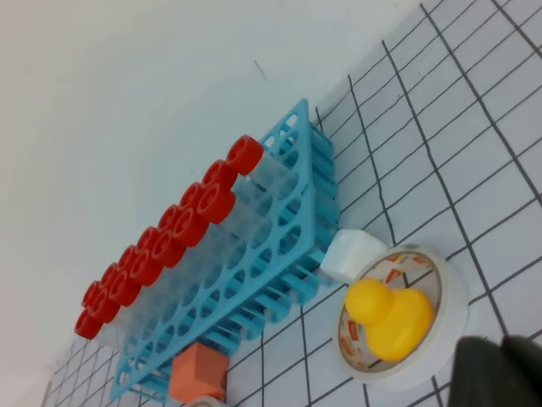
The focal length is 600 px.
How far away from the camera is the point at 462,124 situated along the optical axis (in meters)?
0.476

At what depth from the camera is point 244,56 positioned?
2.182 feet

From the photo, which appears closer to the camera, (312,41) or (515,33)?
(515,33)

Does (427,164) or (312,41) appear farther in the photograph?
(312,41)

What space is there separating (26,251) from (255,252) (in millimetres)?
467

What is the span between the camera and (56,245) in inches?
32.50

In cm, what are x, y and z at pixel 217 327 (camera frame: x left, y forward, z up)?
(4.7, 51.5, -10.8)

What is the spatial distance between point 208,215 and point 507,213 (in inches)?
8.61

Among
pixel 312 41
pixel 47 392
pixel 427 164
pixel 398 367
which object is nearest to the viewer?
pixel 398 367

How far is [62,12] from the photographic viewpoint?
0.627 meters

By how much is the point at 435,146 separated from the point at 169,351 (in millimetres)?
285

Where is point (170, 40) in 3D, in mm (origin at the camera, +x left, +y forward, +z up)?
(108, 650, 175)

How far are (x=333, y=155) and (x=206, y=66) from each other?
0.183 m

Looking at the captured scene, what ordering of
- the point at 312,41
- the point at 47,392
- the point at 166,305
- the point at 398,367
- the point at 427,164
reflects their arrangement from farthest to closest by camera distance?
1. the point at 47,392
2. the point at 312,41
3. the point at 166,305
4. the point at 427,164
5. the point at 398,367

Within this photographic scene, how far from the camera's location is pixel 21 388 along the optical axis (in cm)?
103.2

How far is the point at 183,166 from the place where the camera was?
2.463 feet

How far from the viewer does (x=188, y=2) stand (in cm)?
62.6

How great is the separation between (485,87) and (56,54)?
0.442 m

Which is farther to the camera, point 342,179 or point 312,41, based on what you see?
point 312,41

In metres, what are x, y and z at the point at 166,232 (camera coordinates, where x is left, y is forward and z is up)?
(0.090, 0.511, -0.025)

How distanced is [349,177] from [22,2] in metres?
0.379

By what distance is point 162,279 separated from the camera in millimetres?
520

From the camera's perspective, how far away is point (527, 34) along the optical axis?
0.479m
